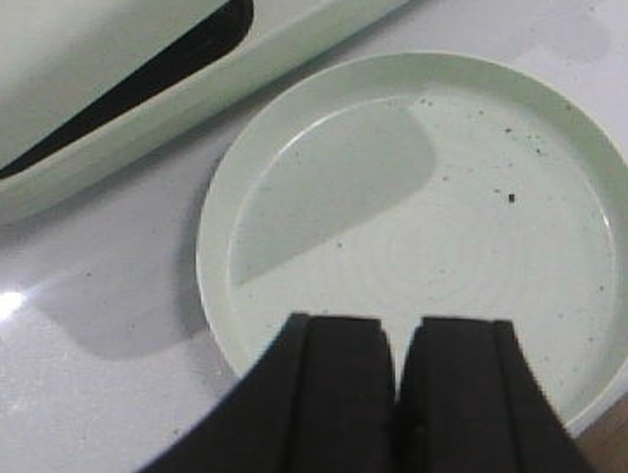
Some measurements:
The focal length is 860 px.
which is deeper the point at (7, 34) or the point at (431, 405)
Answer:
It's the point at (7, 34).
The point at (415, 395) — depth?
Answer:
It's roughly 99 mm from the lens.
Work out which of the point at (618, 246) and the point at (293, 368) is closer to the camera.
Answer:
The point at (293, 368), by the look of it.
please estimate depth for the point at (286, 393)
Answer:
About 94 mm from the camera.
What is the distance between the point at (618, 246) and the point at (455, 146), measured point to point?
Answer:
They're about 84 mm apart.
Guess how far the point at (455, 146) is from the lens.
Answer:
That's 381 mm.
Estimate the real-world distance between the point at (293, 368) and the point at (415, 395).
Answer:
About 14 mm, straight-line.
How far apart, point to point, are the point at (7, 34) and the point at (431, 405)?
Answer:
Roughly 247 mm.
